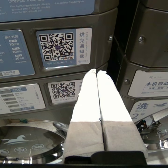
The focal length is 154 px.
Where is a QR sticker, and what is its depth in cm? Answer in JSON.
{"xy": [63, 47], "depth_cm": 29.8}
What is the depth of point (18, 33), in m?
0.255
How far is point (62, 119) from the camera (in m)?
0.509
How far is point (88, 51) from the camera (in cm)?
31.4
